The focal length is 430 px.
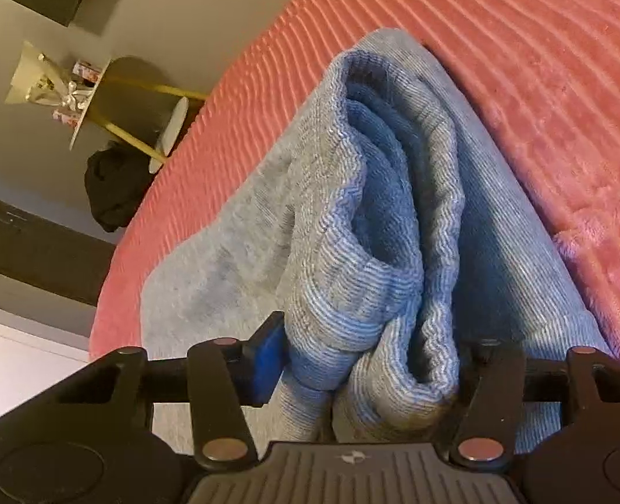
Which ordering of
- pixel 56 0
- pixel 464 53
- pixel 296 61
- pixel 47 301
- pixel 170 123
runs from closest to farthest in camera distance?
pixel 464 53 < pixel 296 61 < pixel 56 0 < pixel 170 123 < pixel 47 301

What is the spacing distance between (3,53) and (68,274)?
1595 mm

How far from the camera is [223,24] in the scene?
5.615 feet

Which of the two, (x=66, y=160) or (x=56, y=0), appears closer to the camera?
(x=56, y=0)

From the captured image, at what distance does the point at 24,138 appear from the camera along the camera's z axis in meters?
1.99

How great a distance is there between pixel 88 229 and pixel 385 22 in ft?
9.17

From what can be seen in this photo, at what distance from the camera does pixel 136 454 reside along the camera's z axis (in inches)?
2.25

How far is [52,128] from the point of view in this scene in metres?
1.98

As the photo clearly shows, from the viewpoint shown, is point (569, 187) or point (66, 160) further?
point (66, 160)

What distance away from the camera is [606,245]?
12.7 centimetres

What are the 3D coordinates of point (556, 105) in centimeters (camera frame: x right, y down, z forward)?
(10.8, -6.4, 16.1)

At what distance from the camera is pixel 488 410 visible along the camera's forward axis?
0.07 metres

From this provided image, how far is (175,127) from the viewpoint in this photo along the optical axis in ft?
6.16

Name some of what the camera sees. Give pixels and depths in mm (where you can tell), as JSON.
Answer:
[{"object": "pants", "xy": [382, 233]}, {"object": "floor", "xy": [9, 238], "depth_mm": 2483}]

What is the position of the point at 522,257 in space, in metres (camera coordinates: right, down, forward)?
(0.064, 0.002, 0.119)

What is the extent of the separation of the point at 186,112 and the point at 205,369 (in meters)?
1.95

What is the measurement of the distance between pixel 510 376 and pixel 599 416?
0.073 feet

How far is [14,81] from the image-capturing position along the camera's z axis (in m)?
1.50
